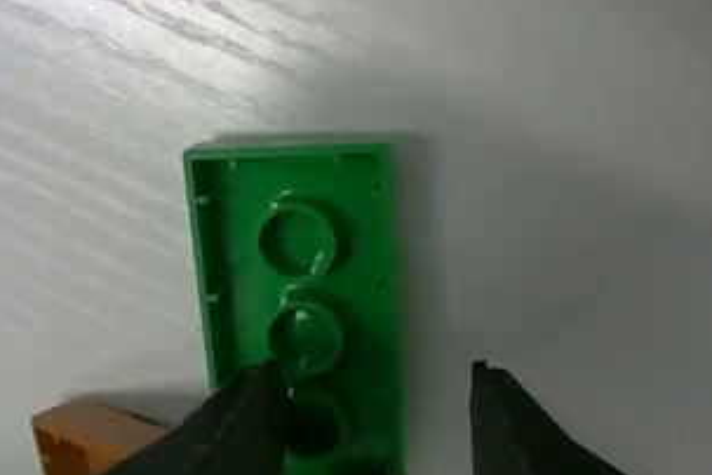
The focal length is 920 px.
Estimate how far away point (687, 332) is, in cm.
16.0
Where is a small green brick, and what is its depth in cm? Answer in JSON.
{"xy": [292, 222], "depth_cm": 14.5}
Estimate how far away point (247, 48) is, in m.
0.15
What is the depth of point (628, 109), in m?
0.15
